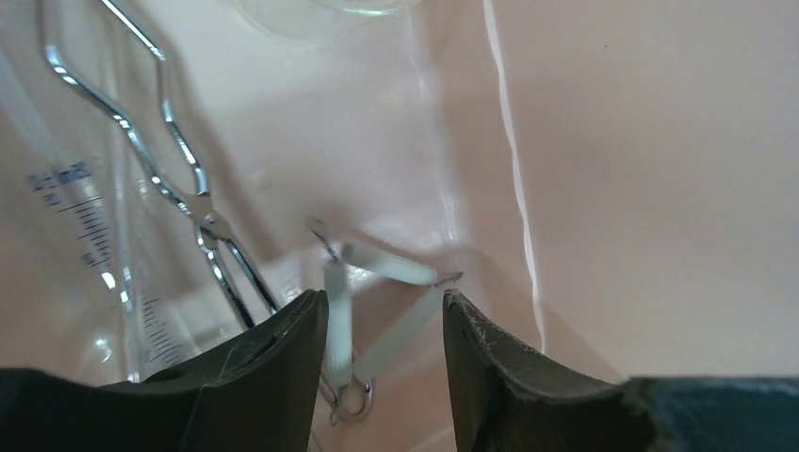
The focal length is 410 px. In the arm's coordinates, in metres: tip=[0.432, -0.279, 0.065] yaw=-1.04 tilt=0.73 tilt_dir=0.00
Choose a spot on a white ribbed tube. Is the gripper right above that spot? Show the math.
White ribbed tube: pixel (373, 259)
Where the gripper would land: (352, 268)
Gap right in the image ~ 0.010 m
Gap up in the image ~ 0.003 m
Image right, in the arm's axes = (cos(yaw), sin(yaw)) = (cos(-1.04), sin(-1.04)) = (0.506, -0.862)
Image up, in the arm's axes = (-sin(yaw), cos(yaw)) = (0.862, 0.506)
Move = gap right * image right + gap up * image up = 0.010 * (0.506, -0.862) + 0.003 * (0.862, 0.506) = (0.008, -0.007) m
Goal = tip + move = (0.432, -0.279) + (0.008, -0.007) = (0.440, -0.286) m
Length of the move = sqrt(0.008**2 + (-0.007)**2) = 0.011 m
Lined up (within 0.02 m)? 0.011 < 0.02, so yes
